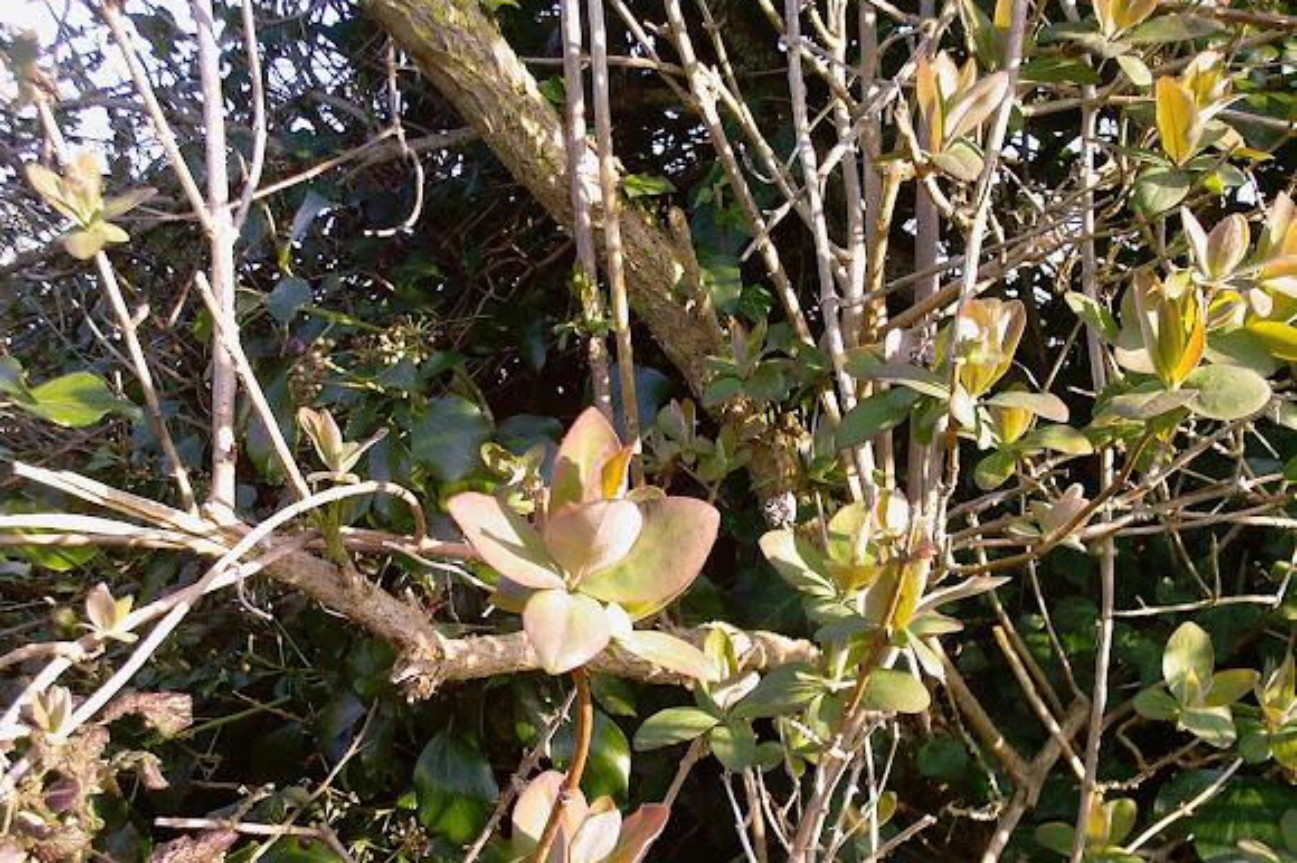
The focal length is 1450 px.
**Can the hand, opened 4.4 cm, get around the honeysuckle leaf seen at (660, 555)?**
Yes

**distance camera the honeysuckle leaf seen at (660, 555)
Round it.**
38 cm

